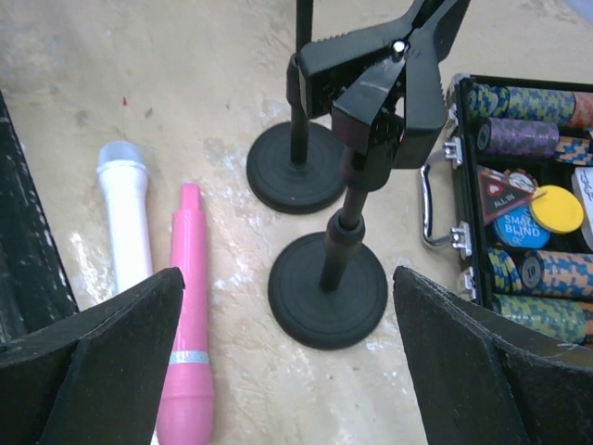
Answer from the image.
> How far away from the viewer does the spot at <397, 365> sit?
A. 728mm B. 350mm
B.
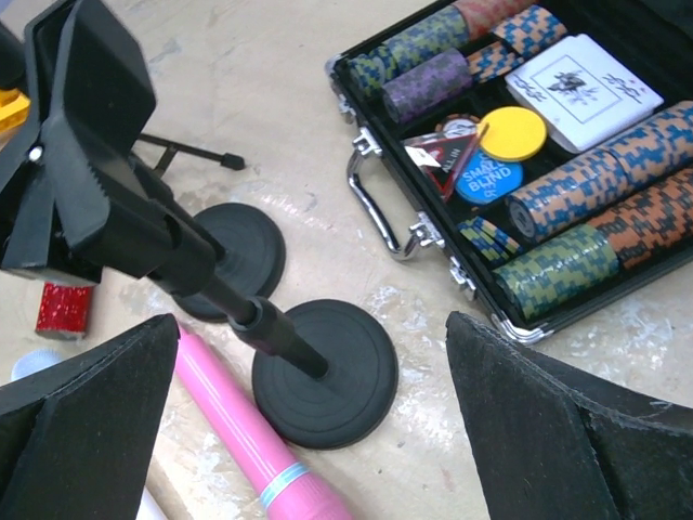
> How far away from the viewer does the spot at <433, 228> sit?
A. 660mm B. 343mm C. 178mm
B.
